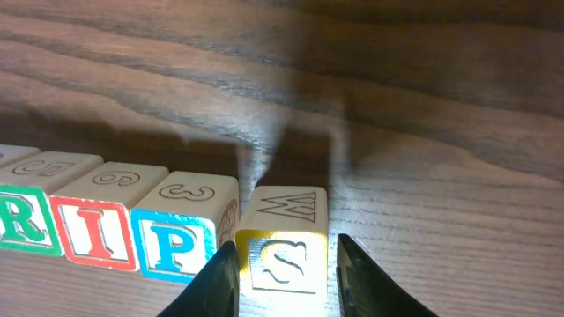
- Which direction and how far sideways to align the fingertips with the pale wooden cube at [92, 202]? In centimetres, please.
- Something like 6.3 cm to the left.
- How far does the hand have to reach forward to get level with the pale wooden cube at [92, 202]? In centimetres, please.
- 0.9 cm from the fingertips.
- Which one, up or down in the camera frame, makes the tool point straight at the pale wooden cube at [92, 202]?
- Up from the camera's view.
